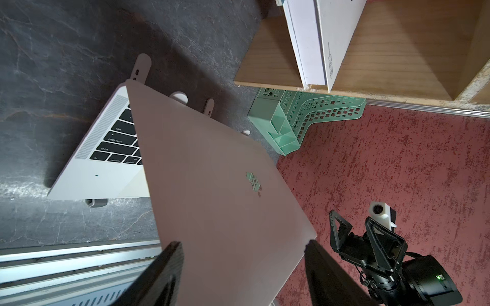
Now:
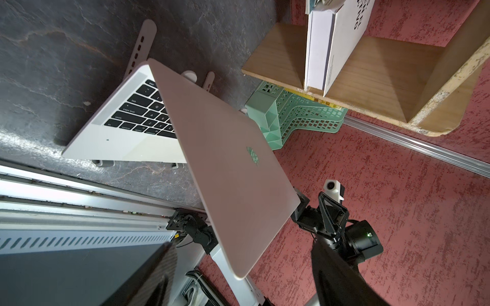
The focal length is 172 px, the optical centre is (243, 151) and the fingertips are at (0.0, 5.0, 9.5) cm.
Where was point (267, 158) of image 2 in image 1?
[272, 182]
